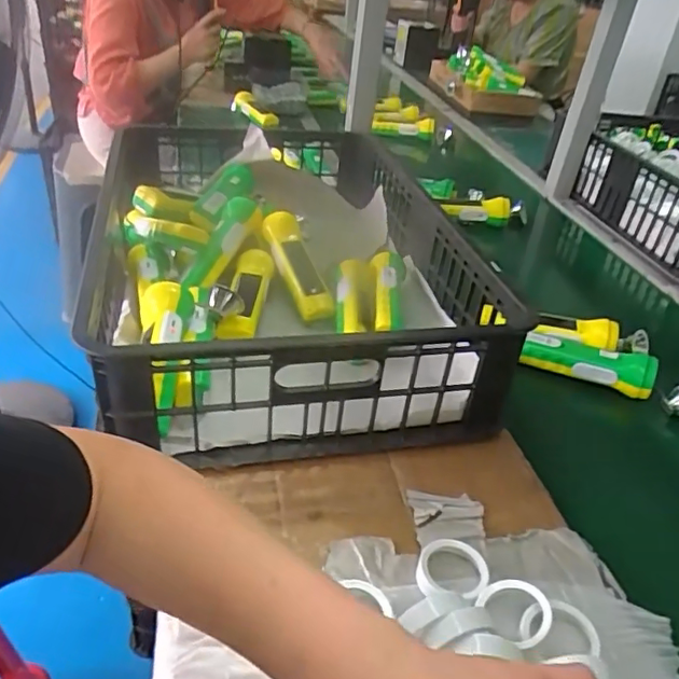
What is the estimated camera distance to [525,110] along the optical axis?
175.9 centimetres

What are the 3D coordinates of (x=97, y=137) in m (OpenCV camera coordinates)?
(-0.681, -0.568, 1.694)

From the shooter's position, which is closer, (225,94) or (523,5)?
(225,94)

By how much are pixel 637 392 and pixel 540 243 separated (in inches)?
24.91

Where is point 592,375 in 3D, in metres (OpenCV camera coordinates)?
(0.293, 0.042, 0.692)

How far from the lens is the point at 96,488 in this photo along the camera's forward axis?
0.33 meters

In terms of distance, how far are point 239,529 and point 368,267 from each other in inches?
20.76

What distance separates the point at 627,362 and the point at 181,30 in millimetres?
1291

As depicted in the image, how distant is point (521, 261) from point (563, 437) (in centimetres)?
45.1

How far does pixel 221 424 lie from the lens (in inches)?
20.89

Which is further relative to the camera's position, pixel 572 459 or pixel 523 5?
pixel 523 5

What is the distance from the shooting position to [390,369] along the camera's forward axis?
519 mm

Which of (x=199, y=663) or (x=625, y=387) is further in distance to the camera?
(x=625, y=387)

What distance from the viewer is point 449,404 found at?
1.857 ft

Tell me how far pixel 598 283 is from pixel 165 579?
1.02 metres

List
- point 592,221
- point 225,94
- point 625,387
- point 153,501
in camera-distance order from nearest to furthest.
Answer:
point 153,501 → point 625,387 → point 592,221 → point 225,94

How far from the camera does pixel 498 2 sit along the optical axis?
2.23m

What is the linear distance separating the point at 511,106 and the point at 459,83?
0.617ft

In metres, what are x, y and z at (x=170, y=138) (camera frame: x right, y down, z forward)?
(-0.251, -0.299, 0.894)

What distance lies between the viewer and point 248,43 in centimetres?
167.1

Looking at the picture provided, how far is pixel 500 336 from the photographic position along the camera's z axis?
51.7cm

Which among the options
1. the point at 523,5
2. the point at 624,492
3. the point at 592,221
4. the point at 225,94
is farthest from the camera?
the point at 523,5

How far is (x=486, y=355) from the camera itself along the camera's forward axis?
535 mm
